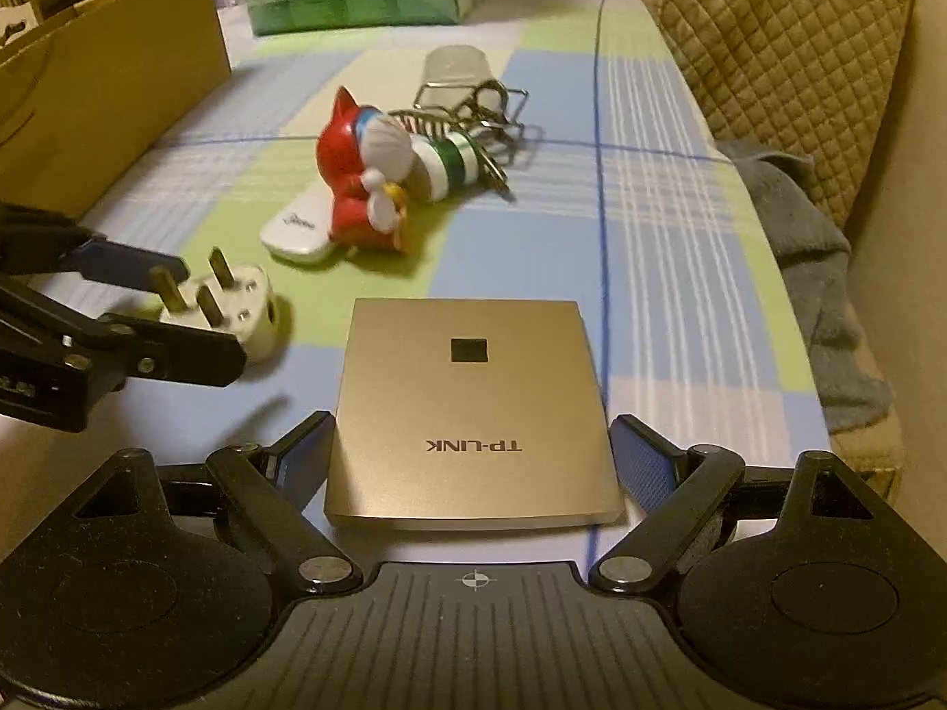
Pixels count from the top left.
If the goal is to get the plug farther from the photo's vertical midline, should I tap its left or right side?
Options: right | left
right
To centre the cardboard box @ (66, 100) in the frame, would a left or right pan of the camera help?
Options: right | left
left
